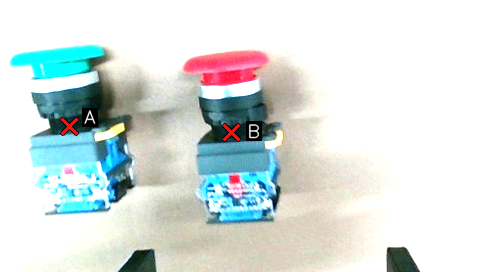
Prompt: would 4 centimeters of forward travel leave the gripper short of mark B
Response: nope

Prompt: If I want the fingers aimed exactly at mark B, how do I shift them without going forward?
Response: 2.0 centimeters left / 4.7 centimeters up

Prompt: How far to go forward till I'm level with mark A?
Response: 3.1 centimeters

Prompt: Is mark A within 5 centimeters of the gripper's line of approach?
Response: nope

